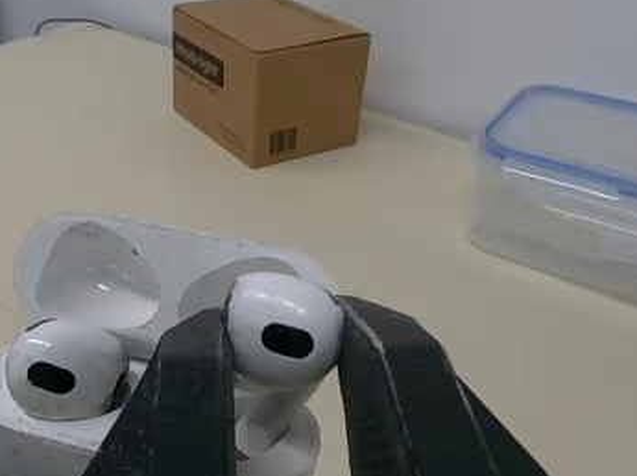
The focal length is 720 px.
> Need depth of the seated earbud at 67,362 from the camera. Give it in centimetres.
9.8
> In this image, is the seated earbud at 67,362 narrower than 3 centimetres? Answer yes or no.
Yes
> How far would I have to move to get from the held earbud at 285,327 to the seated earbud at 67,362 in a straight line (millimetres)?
30
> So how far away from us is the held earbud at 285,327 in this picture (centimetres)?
9.2
